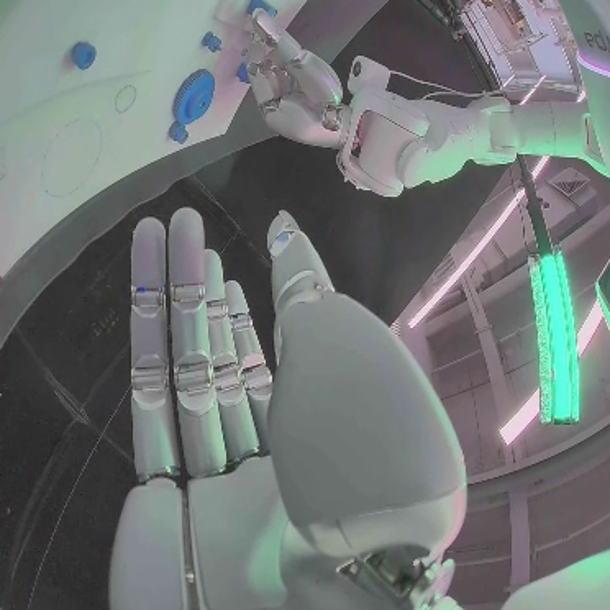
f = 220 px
Can you tell me whether the point at 118,184 or the point at 404,264 is closer to the camera? -> point at 118,184
How far is the point at 459,335 beyond the point at 310,202 as seen from the camera? In m, please. Number only. -> 1.58
the depth at the point at 428,323? In m, please. Number only. -> 2.81
Find the distance between the point at 486,374 and the camera. In m, please. Number only. -> 2.19
